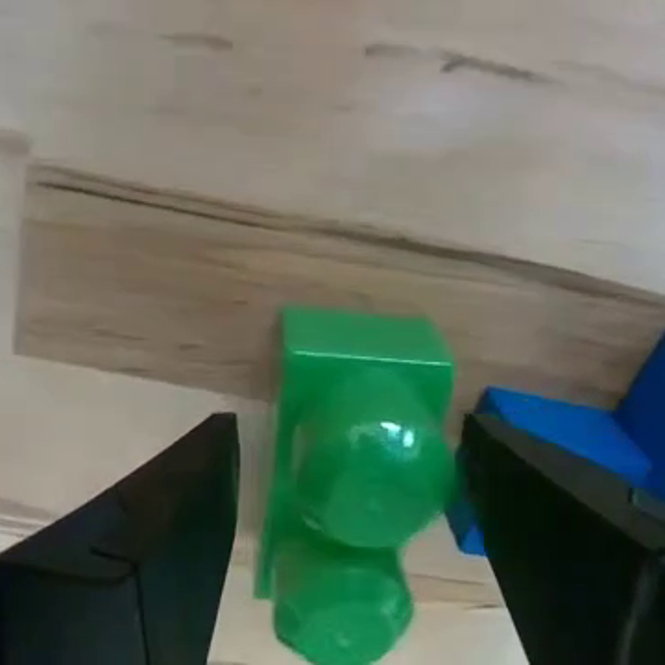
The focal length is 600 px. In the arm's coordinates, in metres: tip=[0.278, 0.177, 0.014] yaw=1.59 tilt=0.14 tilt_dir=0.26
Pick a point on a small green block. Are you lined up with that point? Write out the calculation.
Small green block: pixel (357, 470)
Where the gripper would land: (361, 436)
Gap right in the picture: about -0.002 m
Gap up in the picture: about 0.004 m
Picture right, in the arm's axes = (cos(yaw), sin(yaw)) = (cos(1.59), sin(1.59)) = (-0.019, 1.000)
Picture up, in the arm's axes = (-sin(yaw), cos(yaw)) = (-1.000, -0.019)
Move = gap right * picture right + gap up * picture up = -0.002 * (-0.019, 1.000) + 0.004 * (-1.000, -0.019) = (-0.004, -0.002) m
Target = tip + move = (0.278, 0.177) + (-0.004, -0.002) = (0.274, 0.175) m
Length of the move = sqrt((-0.004)^2 + (-0.002)^2) = 0.004 m
Lined up (within 0.02 m)? 0.004 < 0.02, so yes
